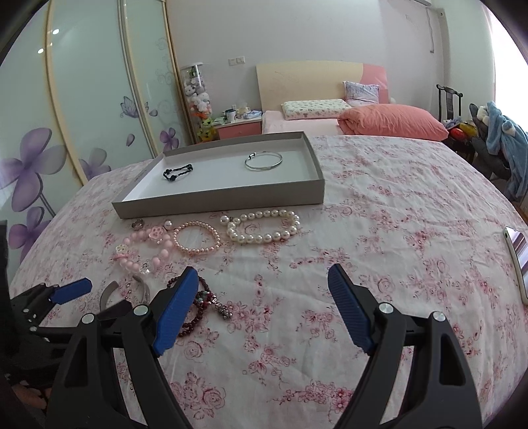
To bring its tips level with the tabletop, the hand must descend 4.7 cm.
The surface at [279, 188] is 2.9 cm above the tabletop.
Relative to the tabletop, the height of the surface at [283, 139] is 2.1 cm.
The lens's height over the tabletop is 15.6 cm.
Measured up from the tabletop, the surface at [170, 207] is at 1.7 cm.
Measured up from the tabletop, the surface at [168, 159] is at 1.5 cm.
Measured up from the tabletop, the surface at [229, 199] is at 2.0 cm.
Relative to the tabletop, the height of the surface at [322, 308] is 0.0 cm.
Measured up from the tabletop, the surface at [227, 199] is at 2.1 cm.
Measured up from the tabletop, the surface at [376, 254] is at 0.0 cm.
